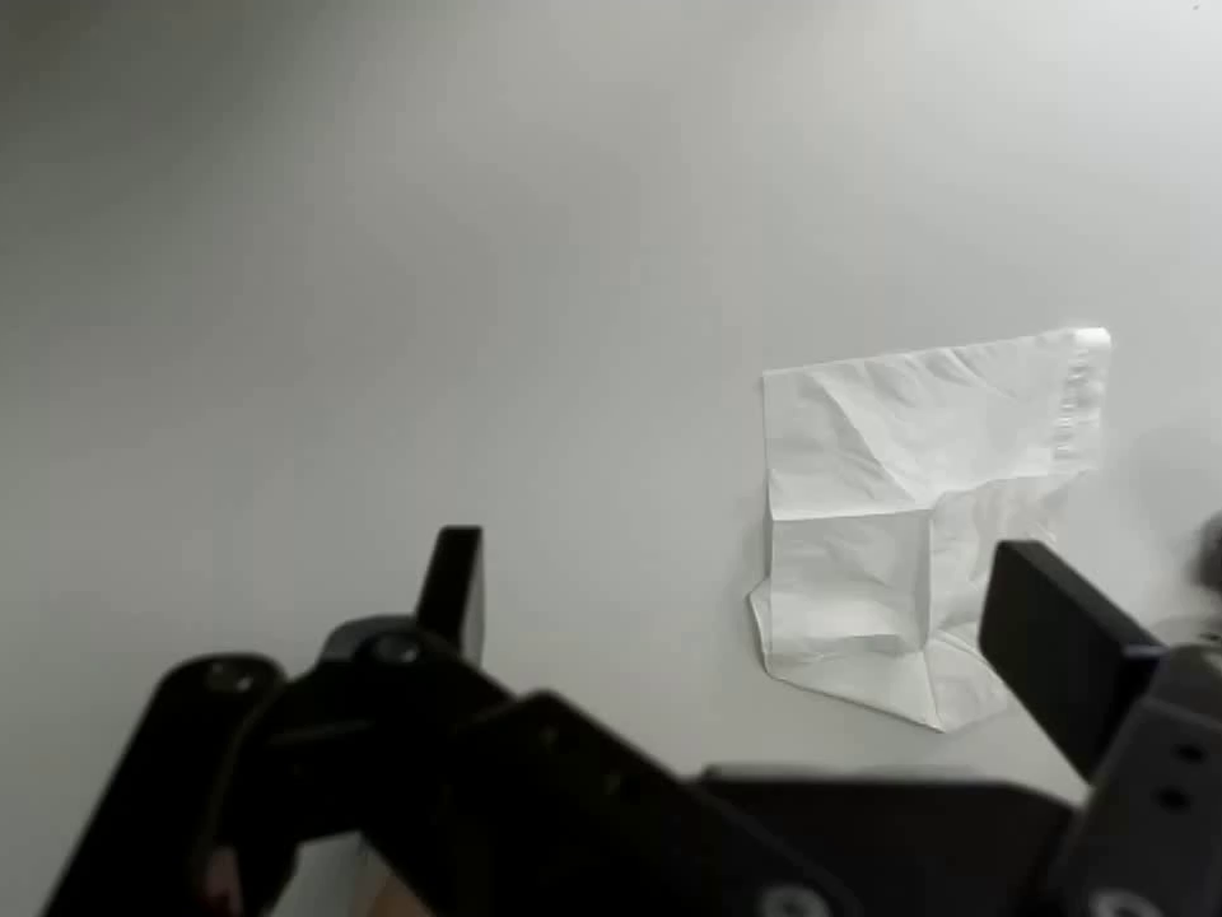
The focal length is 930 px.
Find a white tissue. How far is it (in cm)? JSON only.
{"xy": [934, 443], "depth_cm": 58.9}
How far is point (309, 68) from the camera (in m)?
0.499
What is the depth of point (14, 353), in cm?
53.5
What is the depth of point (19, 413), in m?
0.546
